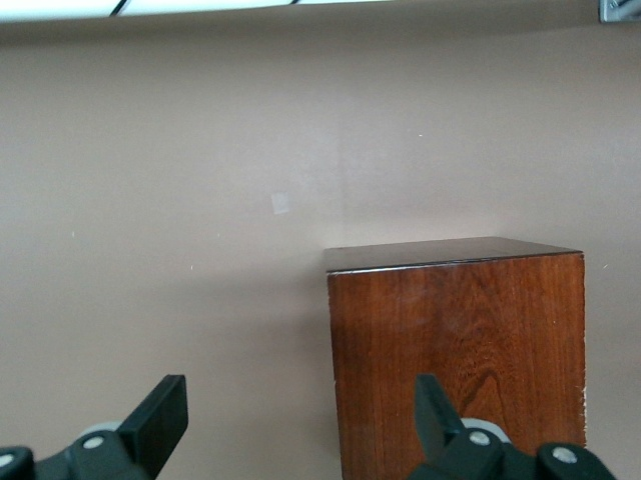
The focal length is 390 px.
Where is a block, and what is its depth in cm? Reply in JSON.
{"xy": [484, 314], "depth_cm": 38.2}
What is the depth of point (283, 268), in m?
0.588
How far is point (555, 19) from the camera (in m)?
0.561
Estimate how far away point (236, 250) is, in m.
0.585
